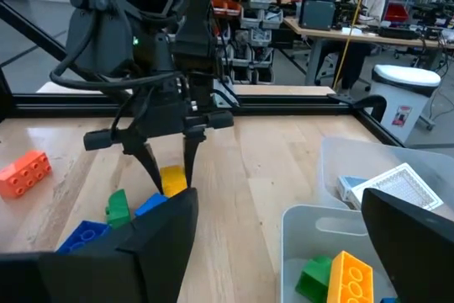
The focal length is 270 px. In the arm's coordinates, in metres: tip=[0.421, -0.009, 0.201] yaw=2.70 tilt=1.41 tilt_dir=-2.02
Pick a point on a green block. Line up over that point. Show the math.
Green block: pixel (313, 285)
Spot straight below the gripper: below the image
Offset right in the image: about 0.056 m
Offset up in the image: about 0.075 m
Image right, in the arm's axes = (cos(yaw), sin(yaw)) = (cos(2.70), sin(2.70)) = (-0.904, 0.427)
Image up, in the arm's axes = (-sin(yaw), cos(yaw)) = (-0.427, -0.904)
Move = offset right * image right + offset up * image up = 0.056 * (-0.904, 0.427) + 0.075 * (-0.427, -0.904) = (-0.083, -0.044) m
Goal = tip + move = (0.421, -0.009) + (-0.083, -0.044) = (0.338, -0.053) m
Length of the move = sqrt((-0.083)^2 + (-0.044)^2) = 0.094 m
Already lined up (within 0.02 m)? 0.094 >= 0.02, so no
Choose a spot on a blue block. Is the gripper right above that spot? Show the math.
Blue block: pixel (90, 230)
Spot straight below the gripper: below the image
Offset right in the image: about -0.176 m
Offset up in the image: about 0.122 m
Image right, in the arm's axes = (cos(yaw), sin(yaw)) = (cos(2.70), sin(2.70)) = (-0.904, 0.427)
Image up, in the arm's axes = (-sin(yaw), cos(yaw)) = (-0.427, -0.904)
Move = offset right * image right + offset up * image up = -0.176 * (-0.904, 0.427) + 0.122 * (-0.427, -0.904) = (0.107, -0.185) m
Goal = tip + move = (0.421, -0.009) + (0.107, -0.185) = (0.528, -0.194) m
Length of the move = sqrt(0.107^2 + (-0.185)^2) = 0.214 m
Lined up (within 0.02 m)? 0.214 >= 0.02, so no
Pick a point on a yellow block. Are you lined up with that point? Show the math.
Yellow block: pixel (172, 172)
Spot straight below the gripper: below the image
Offset right in the image: about -0.113 m
Offset up in the image: about 0.218 m
Image right, in the arm's axes = (cos(yaw), sin(yaw)) = (cos(2.70), sin(2.70)) = (-0.904, 0.427)
Image up, in the arm's axes = (-sin(yaw), cos(yaw)) = (-0.427, -0.904)
Move = offset right * image right + offset up * image up = -0.113 * (-0.904, 0.427) + 0.218 * (-0.427, -0.904) = (0.009, -0.245) m
Goal = tip + move = (0.421, -0.009) + (0.009, -0.245) = (0.430, -0.254) m
Length of the move = sqrt(0.009^2 + (-0.245)^2) = 0.245 m
Lined up (within 0.02 m)? 0.245 >= 0.02, so no
